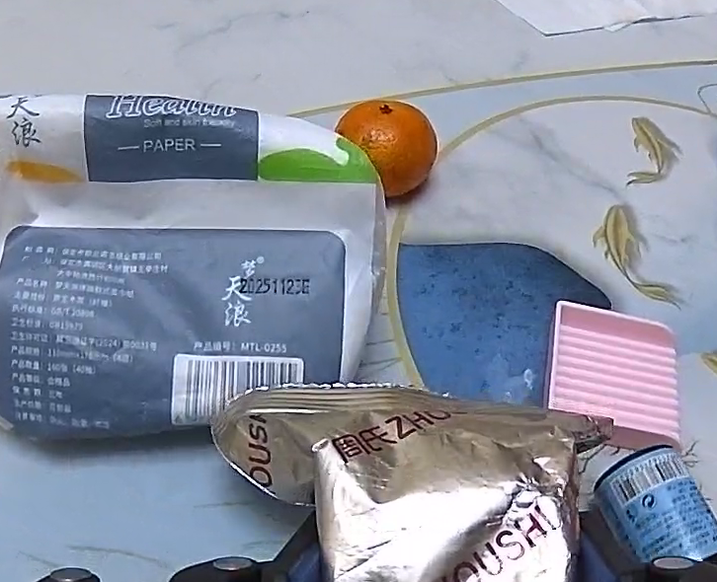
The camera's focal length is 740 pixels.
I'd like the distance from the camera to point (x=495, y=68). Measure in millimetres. 333 millimetres
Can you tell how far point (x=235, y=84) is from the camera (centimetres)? 31.4 centimetres
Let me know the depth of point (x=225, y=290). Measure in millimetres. 188 millimetres
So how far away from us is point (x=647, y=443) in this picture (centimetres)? 18.8 centimetres
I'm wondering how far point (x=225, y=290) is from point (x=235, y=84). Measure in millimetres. 156 millimetres
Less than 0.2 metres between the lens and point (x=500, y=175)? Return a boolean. false
